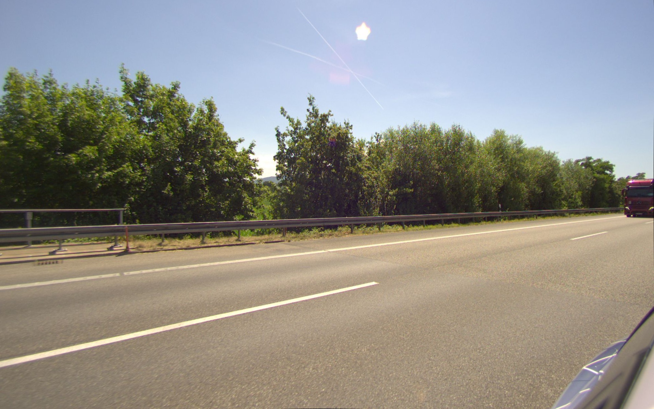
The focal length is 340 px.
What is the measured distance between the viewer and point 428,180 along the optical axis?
24868 millimetres

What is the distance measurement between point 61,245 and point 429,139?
2503 cm

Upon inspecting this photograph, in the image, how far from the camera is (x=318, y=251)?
10409 mm

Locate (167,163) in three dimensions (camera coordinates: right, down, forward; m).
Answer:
(-6.82, -1.57, 14.88)

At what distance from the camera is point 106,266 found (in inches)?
307

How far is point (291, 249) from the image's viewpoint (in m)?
10.6

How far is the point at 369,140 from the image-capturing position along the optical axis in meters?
28.0

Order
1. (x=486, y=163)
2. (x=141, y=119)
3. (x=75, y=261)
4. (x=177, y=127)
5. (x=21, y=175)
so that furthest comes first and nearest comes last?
(x=486, y=163) → (x=141, y=119) → (x=177, y=127) → (x=21, y=175) → (x=75, y=261)

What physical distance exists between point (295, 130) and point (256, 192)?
5220 mm

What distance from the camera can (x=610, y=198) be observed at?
54.3 metres

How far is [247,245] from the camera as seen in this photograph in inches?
457

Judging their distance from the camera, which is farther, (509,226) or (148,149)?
(509,226)

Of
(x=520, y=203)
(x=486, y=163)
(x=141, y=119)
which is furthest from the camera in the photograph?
(x=520, y=203)

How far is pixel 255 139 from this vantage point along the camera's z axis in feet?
63.4

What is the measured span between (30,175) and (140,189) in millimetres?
3540

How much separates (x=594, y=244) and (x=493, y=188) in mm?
19808

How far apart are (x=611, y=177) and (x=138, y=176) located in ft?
206

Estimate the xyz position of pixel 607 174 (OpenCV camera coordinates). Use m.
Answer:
(42.96, -3.73, 50.90)

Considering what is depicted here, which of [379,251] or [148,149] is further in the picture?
[148,149]

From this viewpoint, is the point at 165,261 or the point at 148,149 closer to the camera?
the point at 165,261

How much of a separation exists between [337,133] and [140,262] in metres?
14.8

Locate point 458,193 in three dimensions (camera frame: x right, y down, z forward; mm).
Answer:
(10699, -560, 26626)

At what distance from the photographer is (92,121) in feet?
44.8
